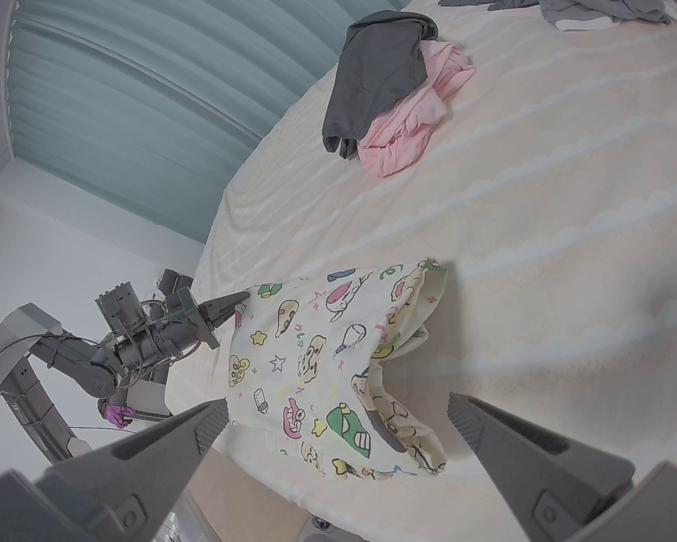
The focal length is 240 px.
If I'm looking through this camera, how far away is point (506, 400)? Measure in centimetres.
12.7cm
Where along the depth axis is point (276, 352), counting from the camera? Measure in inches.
10.9in
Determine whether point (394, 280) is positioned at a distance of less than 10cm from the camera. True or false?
false
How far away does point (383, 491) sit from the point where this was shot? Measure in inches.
6.0in
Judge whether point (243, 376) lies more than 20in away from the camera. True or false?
false
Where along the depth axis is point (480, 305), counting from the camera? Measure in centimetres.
16.9cm
